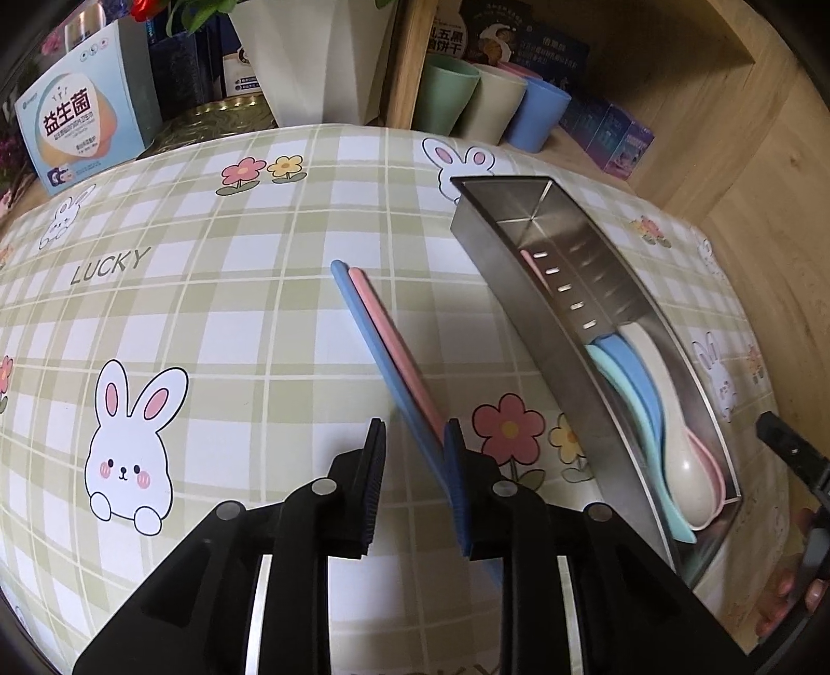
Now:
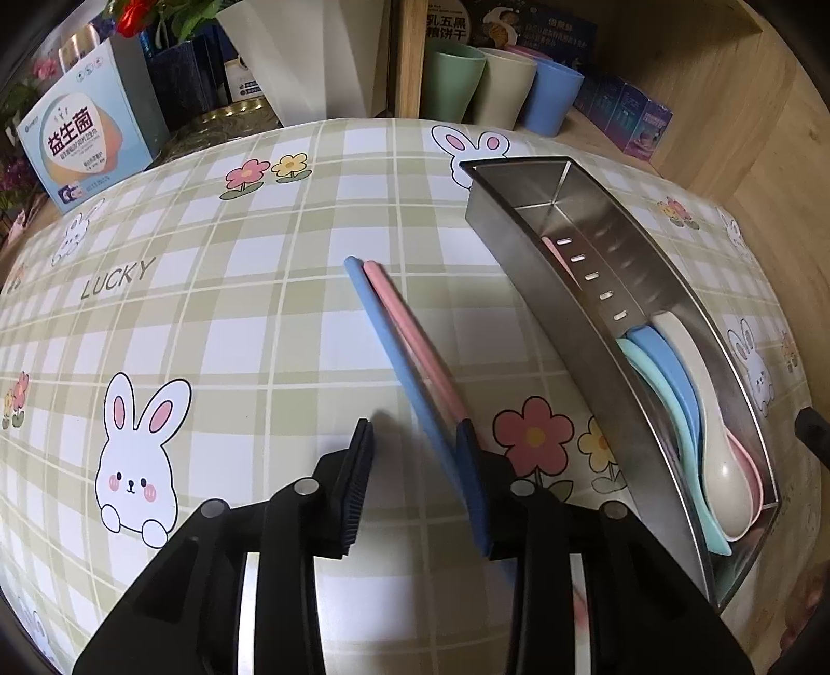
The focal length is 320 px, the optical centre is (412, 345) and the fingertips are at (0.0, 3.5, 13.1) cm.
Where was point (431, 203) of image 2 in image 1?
[419, 213]
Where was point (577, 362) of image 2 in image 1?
[549, 364]
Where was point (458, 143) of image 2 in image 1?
[447, 156]
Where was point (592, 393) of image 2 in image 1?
[562, 392]
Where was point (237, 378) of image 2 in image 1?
[234, 368]
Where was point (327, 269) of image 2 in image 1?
[321, 269]
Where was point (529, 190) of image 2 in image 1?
[511, 205]
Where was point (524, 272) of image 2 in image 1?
[503, 281]
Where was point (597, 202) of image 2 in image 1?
[574, 220]
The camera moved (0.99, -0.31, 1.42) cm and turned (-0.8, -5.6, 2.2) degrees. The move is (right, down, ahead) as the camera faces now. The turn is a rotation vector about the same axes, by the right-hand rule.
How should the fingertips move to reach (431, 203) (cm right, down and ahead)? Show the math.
Same point in image 1: (419, 213)
Lens distortion: small
Without the rotation = (419, 213) rotated by (0.8, 5.6, -2.2) degrees = (445, 206)
Disparity in x = 445 − 431 = 14 px
Pixels from centre = 445 − 412 = 33 px
Depth = (focal length × move right − pixels from centre × move ahead) ÷ disparity = (320 × 0.99 − 33 × 1.42) ÷ 14 = (316.8 − 46.86) ÷ 14 = 269.94 ÷ 14 = 19.3 cm
Right of the camera ≈ 1.2 cm
Down from the camera ≈ -9.2 cm
From the fingertips = (right, down, depth) − fingertips = (1.2, -9.2, 19.3) − (0.0, 3.5, 13.1) = (1.2, -12.7, 6.2) cm
Would closing now pinch that exact spot? no
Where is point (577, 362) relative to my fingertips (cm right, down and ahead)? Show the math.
Same point in image 1: (549, 364)
Lens distortion: too large to triangulate
Depth ≈ 14.1 cm
Right of the camera ≈ 8.0 cm
Down from the camera ≈ 0.8 cm
From the fingertips = (right, down, depth) − fingertips = (8.0, 0.8, 14.1) − (0.0, 3.5, 13.1) = (8.0, -2.7, 1.0) cm
Would closing now pinch that exact spot? no
